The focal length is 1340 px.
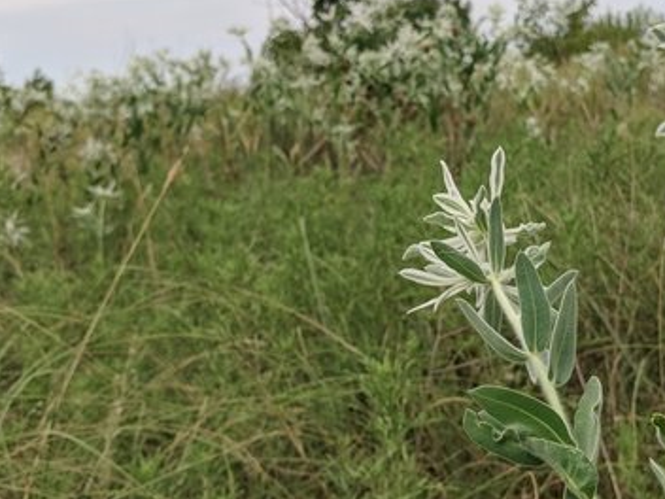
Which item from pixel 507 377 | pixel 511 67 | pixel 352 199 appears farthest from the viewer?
pixel 511 67

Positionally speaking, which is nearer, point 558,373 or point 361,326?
point 558,373

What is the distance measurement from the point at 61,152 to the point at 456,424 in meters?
4.43

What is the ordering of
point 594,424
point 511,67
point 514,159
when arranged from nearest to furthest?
point 594,424, point 514,159, point 511,67

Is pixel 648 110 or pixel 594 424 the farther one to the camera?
pixel 648 110

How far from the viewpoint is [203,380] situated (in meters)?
3.42

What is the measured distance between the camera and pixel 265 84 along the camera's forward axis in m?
7.25

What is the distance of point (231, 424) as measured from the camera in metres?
2.96

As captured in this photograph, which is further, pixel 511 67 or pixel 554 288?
pixel 511 67

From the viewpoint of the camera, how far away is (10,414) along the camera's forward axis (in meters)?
3.31

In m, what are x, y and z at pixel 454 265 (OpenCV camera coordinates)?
(0.12, 0.02, 1.29)

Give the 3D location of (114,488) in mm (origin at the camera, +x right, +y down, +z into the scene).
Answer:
(-459, 507, 2922)

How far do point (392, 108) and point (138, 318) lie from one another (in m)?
3.51

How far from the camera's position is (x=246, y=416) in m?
2.96

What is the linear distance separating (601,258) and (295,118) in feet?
12.9

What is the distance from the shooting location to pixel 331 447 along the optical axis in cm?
308

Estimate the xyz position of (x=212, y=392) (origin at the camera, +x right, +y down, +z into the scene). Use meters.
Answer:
(-0.29, 0.34, 3.29)

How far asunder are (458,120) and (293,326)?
333 centimetres

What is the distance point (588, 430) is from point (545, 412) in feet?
0.23

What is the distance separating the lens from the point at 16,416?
329 centimetres

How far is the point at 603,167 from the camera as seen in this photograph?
13.8 feet

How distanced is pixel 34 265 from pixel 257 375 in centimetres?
224

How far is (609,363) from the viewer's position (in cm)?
327
